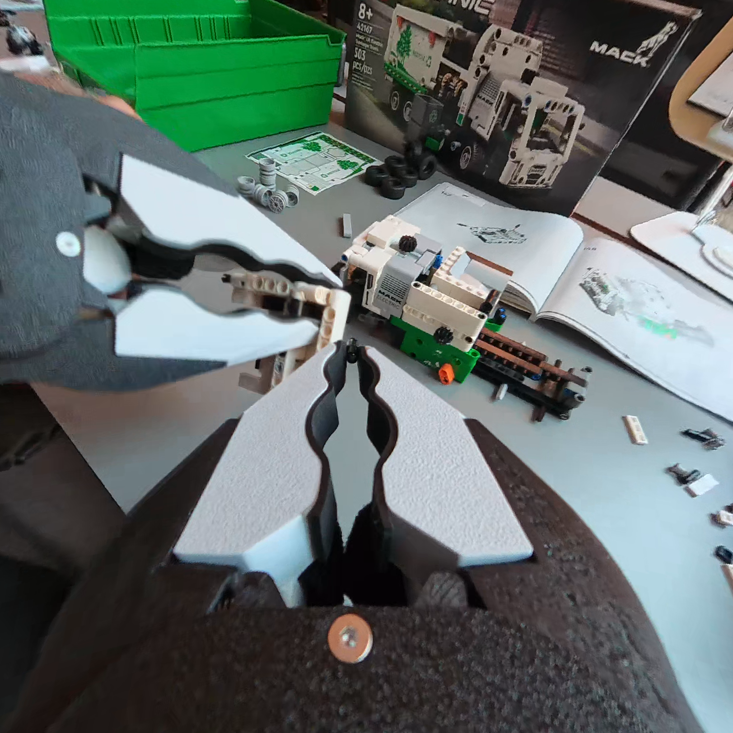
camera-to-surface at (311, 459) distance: 8cm.
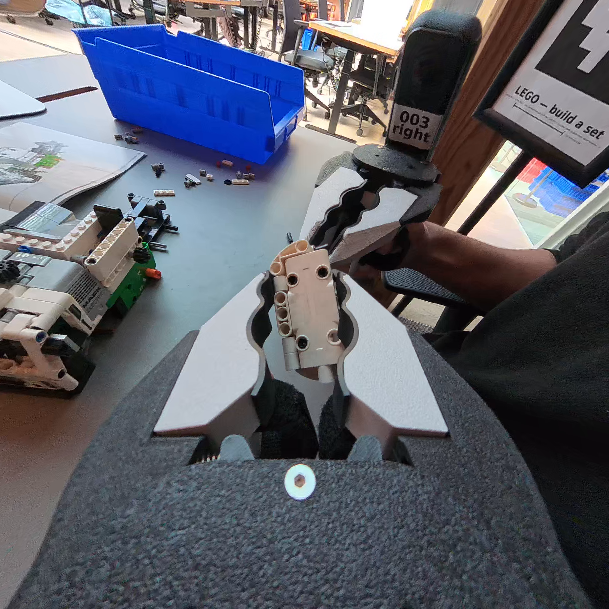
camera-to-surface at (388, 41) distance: 238cm.
